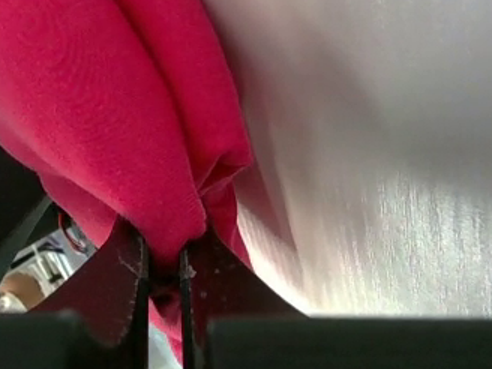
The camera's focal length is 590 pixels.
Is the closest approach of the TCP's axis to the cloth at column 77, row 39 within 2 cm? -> No
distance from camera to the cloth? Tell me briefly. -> 13.8 cm, roughly.
